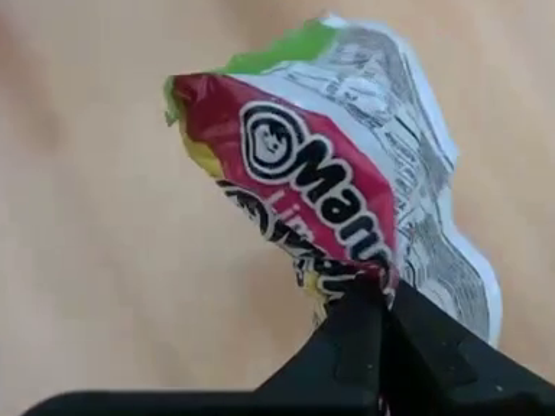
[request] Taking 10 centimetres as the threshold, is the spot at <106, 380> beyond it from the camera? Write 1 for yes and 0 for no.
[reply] 1
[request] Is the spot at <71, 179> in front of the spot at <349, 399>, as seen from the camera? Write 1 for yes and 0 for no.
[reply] 0
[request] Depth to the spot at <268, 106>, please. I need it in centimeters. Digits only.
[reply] 9.3
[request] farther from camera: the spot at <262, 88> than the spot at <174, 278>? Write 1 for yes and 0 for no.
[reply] 0
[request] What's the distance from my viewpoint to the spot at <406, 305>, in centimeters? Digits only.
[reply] 8.4
